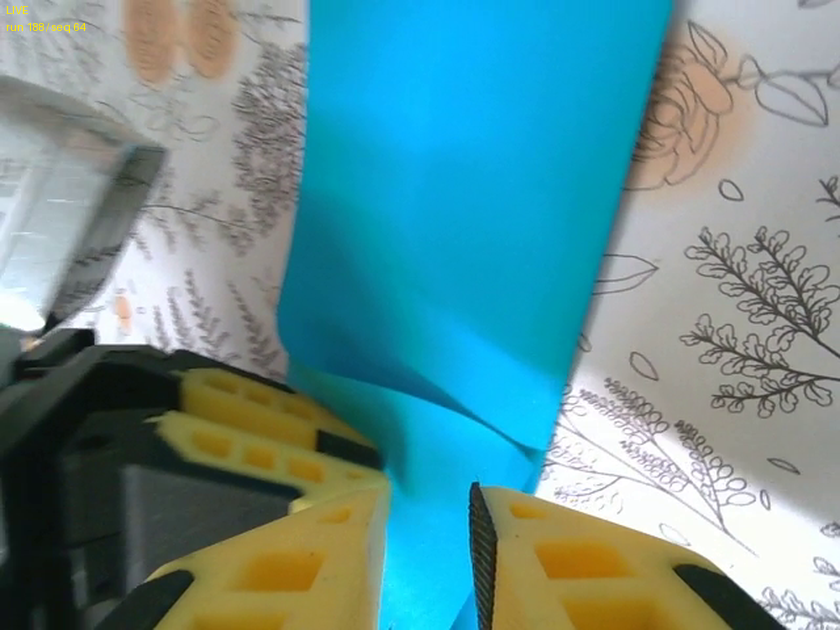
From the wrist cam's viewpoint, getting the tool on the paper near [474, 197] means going up.
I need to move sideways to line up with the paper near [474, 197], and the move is 1.1 centimeters right.
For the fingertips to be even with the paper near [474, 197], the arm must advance 5.1 centimeters.
